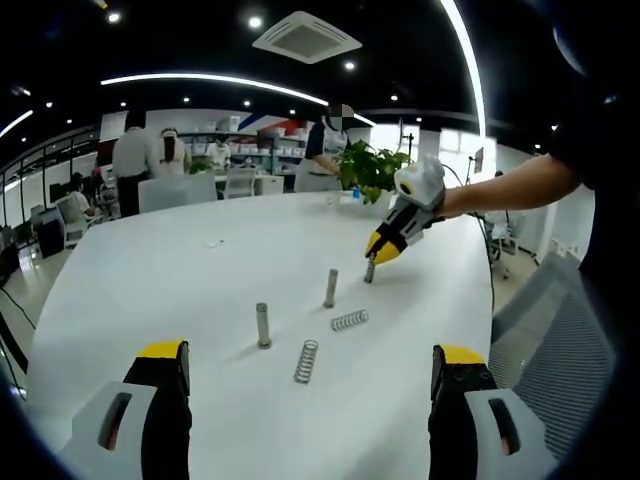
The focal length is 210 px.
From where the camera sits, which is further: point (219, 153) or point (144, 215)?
point (219, 153)

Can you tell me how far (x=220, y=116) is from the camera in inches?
152.76

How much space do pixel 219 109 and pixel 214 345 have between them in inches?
211.09

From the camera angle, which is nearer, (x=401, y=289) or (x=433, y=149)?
(x=401, y=289)

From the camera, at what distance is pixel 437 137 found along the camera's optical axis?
13.251ft

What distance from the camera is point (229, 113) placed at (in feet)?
13.035

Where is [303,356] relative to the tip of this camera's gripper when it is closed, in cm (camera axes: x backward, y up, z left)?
(-8.5, -5.5, 1.8)

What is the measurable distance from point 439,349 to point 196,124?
531.7 cm

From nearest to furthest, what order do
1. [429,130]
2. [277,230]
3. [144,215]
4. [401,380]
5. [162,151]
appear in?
[401,380] → [277,230] → [144,215] → [162,151] → [429,130]

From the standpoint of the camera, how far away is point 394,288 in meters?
0.355

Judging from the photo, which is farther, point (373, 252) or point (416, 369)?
point (373, 252)

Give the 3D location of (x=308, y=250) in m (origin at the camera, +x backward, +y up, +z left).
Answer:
(-0.491, -0.006, 0.020)

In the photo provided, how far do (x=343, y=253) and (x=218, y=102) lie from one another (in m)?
5.235

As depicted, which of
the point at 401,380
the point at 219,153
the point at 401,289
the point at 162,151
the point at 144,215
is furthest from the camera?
the point at 219,153

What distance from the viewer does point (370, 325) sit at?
0.263 metres

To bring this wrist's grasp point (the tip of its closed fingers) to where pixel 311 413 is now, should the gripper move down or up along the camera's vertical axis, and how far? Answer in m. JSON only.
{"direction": "down", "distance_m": 0.087}

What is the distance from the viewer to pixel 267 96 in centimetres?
417.5

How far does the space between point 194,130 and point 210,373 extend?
5.160 metres

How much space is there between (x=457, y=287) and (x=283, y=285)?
1.128ft

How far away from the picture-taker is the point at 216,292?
0.991ft

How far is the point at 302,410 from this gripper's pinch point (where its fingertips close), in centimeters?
9.2

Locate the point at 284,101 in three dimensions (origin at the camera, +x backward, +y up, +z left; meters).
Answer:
(-4.451, 3.761, 0.834)

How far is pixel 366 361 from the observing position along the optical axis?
0.205m

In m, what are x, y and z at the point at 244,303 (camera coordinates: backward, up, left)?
(-0.286, -0.080, 0.105)

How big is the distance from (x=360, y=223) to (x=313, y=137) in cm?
101.4

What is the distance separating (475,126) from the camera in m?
3.233

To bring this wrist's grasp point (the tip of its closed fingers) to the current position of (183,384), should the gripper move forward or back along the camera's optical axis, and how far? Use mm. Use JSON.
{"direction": "back", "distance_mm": 54}
